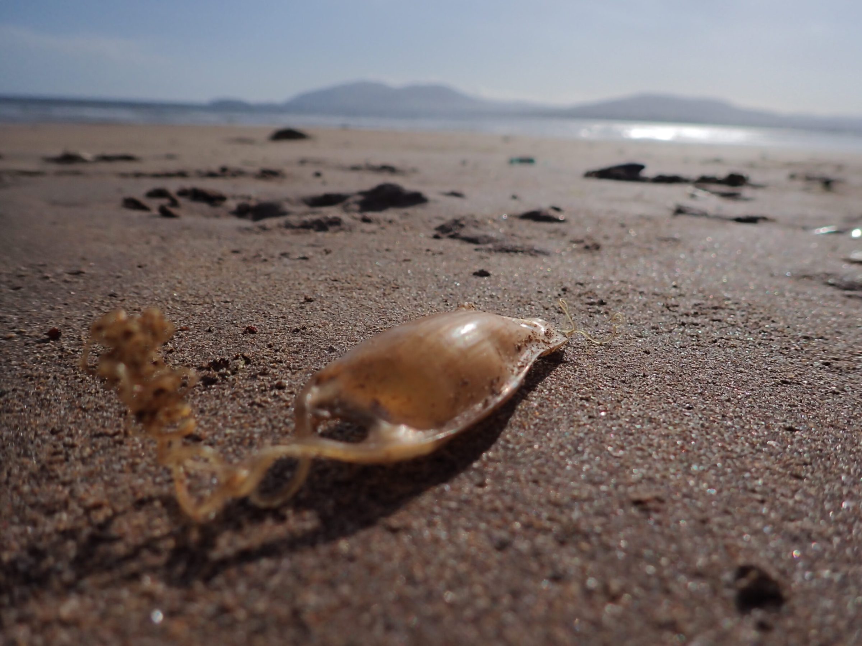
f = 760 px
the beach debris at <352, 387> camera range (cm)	13.6
